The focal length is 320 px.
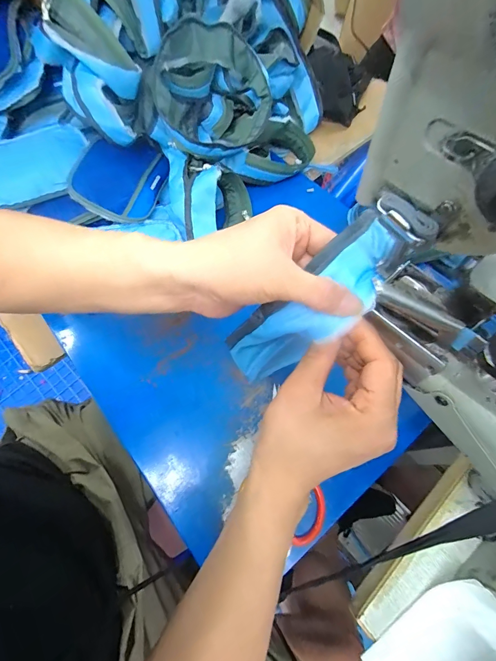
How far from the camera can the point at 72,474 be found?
0.43 m

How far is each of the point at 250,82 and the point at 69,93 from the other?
1.012 ft

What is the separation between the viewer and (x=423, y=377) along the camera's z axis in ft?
0.79

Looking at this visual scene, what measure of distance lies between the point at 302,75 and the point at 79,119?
1.532 feet

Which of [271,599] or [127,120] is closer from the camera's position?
[271,599]

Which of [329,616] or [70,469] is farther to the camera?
[329,616]

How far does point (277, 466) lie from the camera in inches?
8.74

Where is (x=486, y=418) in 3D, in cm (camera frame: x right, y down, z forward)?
(16.3, 6.0, 22.1)

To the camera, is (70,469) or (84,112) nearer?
(70,469)

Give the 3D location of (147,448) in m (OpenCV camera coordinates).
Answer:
(-0.144, 0.169, 0.464)

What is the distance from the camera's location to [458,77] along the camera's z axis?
11.2 centimetres

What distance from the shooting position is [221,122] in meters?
0.57

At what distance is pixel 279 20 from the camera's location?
65.6cm

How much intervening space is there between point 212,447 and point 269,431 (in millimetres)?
253

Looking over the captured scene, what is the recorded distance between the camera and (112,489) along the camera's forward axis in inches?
16.59

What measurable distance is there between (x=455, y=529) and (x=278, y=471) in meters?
0.14

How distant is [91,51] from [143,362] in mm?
496

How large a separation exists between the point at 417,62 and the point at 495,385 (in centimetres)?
16.9

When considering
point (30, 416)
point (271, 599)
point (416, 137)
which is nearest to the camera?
point (416, 137)

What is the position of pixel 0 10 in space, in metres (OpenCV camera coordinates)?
(-0.408, -0.527, 0.531)

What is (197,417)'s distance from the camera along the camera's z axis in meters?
0.47

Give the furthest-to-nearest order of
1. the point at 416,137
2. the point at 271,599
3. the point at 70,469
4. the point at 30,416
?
the point at 30,416 > the point at 70,469 > the point at 271,599 > the point at 416,137

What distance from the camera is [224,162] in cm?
60.0
